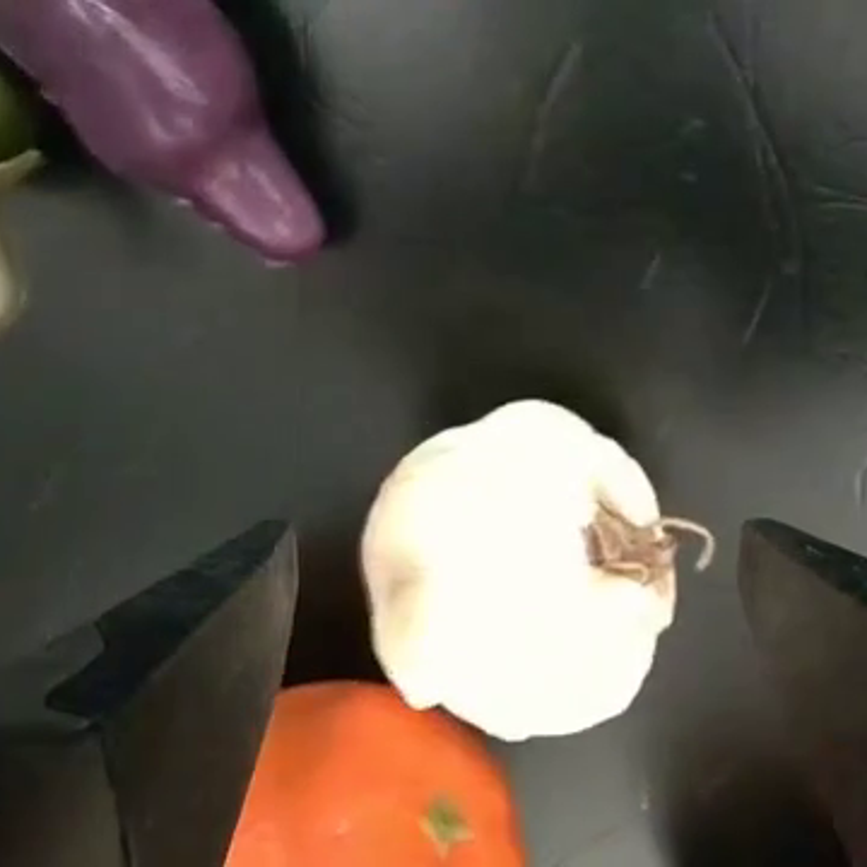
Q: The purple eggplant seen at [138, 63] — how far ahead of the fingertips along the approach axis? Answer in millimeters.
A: 9 millimeters
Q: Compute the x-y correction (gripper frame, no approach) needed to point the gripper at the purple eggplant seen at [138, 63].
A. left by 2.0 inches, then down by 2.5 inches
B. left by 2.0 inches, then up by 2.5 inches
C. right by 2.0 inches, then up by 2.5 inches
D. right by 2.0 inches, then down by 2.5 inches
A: B.
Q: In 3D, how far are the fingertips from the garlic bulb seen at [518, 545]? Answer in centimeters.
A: 0.6 centimeters
